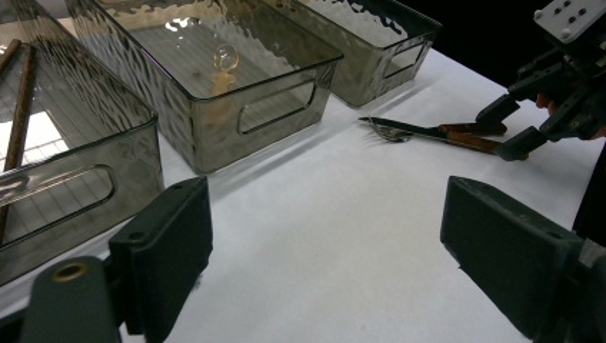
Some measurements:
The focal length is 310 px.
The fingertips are 116 millimeters off the table.
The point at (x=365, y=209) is 0 millimeters above the table.
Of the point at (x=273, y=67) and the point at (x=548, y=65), the point at (x=548, y=65) is higher.
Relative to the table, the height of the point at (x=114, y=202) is 27 millimeters.
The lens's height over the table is 201 millimeters.
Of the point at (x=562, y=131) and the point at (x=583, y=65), the point at (x=583, y=65) is higher.
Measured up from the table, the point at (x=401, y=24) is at 54 millimeters.
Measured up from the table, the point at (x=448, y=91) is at 0 millimeters.
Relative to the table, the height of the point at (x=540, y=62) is 97 millimeters.
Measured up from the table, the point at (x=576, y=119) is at 86 millimeters.
